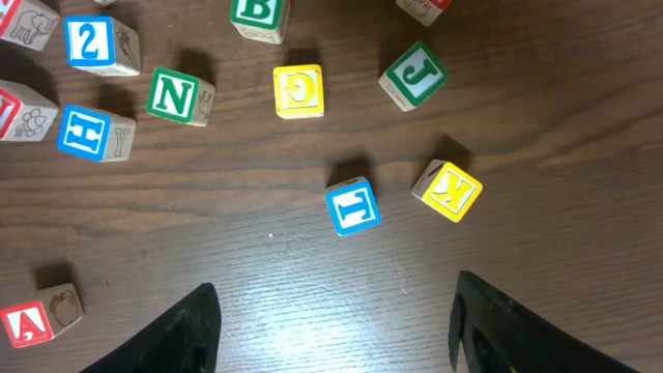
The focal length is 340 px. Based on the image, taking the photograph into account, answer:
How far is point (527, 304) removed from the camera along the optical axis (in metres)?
0.26

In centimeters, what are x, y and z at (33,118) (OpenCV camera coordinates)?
(-19.8, -4.5, 22.4)

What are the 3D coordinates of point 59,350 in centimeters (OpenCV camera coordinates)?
(-21.2, 13.1, 26.3)

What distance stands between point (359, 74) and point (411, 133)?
0.184 ft

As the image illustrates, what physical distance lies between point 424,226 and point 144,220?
209 millimetres

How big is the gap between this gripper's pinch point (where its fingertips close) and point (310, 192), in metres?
0.16

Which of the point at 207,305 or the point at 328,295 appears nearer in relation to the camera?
the point at 207,305

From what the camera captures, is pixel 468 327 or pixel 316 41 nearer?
pixel 468 327

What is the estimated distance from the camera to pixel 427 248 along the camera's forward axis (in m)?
0.25

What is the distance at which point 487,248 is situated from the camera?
253 millimetres

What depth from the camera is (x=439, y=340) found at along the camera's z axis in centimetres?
26.2

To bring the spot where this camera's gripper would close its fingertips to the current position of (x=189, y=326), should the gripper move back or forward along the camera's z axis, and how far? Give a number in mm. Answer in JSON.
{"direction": "back", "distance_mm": 20}

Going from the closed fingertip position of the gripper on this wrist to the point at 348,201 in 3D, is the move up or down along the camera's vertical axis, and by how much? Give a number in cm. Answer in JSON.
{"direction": "up", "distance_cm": 2.4}

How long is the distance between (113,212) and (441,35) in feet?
0.89

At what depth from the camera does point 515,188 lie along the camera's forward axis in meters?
0.25

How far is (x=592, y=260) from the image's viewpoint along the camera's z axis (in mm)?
255

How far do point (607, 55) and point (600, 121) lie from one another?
0.05m

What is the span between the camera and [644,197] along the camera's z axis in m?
0.25

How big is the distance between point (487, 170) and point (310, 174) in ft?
0.43

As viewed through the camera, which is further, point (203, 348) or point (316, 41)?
point (316, 41)

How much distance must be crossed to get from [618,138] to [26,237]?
44.7 centimetres

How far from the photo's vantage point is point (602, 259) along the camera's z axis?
254 millimetres

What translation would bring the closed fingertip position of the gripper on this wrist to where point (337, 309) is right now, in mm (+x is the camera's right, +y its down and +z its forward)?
(7, 61, 164)

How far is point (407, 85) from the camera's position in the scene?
0.687ft

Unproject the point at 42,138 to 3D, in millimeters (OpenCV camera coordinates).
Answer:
(-207, -34, 242)
